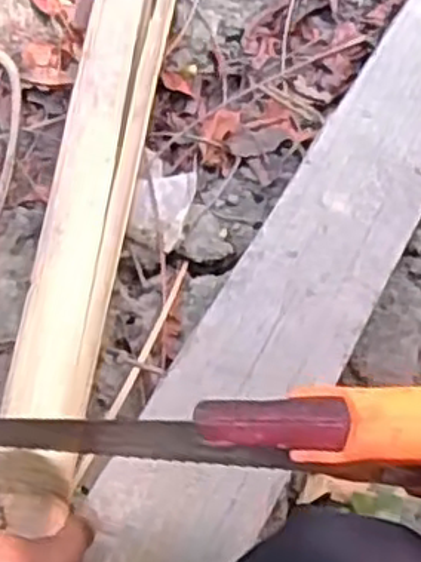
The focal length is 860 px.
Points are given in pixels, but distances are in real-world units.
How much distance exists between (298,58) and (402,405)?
49.6 centimetres

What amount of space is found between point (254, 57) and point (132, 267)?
0.742 feet

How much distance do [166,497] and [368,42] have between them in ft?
1.45

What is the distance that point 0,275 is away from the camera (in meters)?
0.68

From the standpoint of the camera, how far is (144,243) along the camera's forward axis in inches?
27.49

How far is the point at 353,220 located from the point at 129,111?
188mm

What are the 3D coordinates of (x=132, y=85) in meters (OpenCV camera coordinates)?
(-0.061, -0.155, 0.664)

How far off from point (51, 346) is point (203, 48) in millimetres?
352

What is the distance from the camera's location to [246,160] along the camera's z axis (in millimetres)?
716

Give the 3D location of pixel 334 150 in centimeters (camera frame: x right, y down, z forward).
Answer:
(9.6, -10.3, 66.9)

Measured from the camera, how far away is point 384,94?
0.70m

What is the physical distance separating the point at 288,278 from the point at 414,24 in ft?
0.91

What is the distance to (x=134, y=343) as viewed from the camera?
0.67 meters

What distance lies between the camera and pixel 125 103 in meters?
0.65

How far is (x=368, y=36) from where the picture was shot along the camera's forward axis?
30.06 inches

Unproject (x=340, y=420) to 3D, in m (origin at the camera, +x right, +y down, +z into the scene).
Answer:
(0.051, 0.054, 0.349)

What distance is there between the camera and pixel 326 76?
0.76 m

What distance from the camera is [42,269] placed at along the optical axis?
0.57 m
